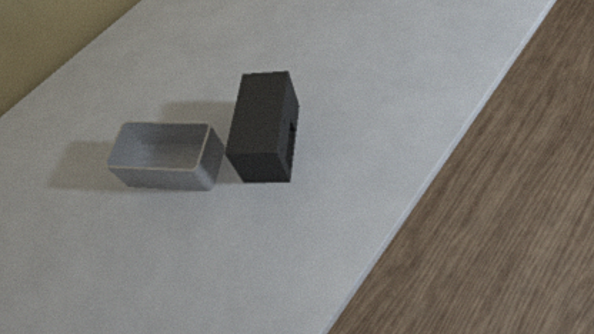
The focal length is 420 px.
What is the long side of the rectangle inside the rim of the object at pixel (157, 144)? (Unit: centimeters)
14.3 cm
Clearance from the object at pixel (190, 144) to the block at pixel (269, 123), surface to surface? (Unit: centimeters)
4.1 cm
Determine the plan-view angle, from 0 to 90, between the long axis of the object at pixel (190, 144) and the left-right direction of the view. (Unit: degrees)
9 degrees
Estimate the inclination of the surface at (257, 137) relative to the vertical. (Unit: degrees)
90 degrees
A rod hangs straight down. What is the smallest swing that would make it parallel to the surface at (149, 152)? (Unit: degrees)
89 degrees
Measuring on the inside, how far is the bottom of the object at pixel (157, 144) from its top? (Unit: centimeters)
5.8 cm
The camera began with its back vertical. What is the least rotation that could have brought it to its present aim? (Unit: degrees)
58 degrees
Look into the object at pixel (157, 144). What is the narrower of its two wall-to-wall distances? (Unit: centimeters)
7.5 cm
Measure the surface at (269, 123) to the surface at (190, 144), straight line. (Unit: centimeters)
17.4 cm
